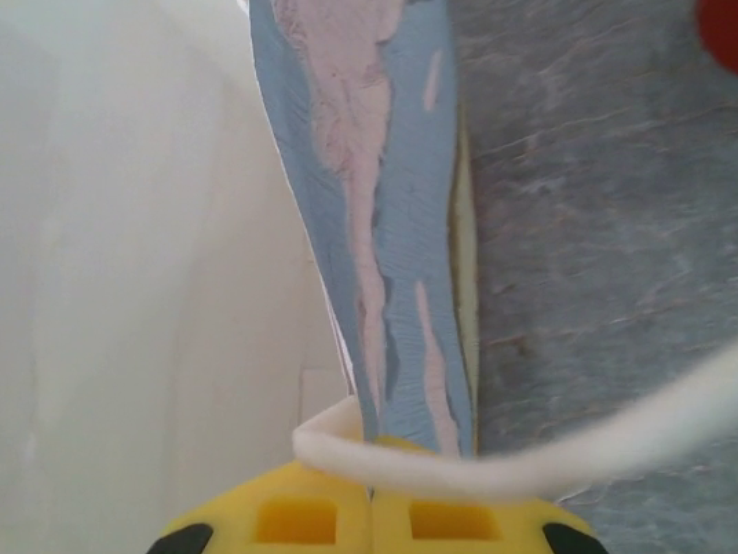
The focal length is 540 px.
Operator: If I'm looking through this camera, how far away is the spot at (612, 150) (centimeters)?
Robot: Approx. 32.2 cm
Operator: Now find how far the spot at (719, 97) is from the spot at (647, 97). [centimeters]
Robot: Approx. 3.9 cm
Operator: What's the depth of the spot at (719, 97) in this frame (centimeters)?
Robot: Approx. 30.9 cm
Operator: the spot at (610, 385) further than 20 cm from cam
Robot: Yes
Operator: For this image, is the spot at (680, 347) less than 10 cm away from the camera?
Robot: No
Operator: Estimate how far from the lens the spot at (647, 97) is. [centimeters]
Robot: Approx. 31.9 cm
